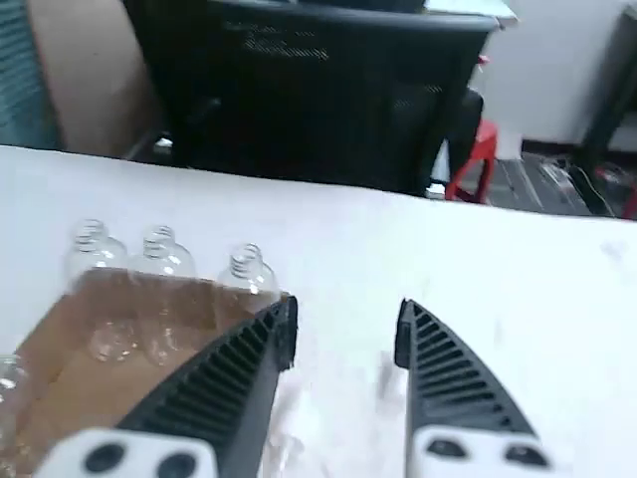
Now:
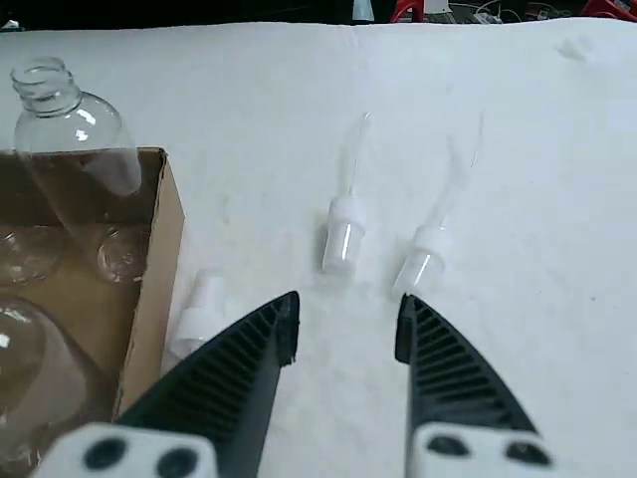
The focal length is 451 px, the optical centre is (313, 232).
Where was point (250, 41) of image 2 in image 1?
[350, 200]
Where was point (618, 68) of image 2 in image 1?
out of view
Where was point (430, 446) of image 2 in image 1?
on the gripper
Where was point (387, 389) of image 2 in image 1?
out of view
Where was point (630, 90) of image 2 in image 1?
out of view
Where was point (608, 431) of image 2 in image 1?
out of view
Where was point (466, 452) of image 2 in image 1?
on the gripper
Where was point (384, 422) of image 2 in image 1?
out of view
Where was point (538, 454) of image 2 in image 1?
on the gripper
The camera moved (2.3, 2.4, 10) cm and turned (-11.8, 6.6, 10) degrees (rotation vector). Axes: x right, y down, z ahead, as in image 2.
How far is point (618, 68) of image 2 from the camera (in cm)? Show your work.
Same point in image 1: out of view, so can't triangulate
Estimated depth ~ 37.0 cm
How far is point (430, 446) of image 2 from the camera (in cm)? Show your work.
Same point in image 1: it moves with the camera, so can't triangulate
Estimated depth ~ 7.4 cm
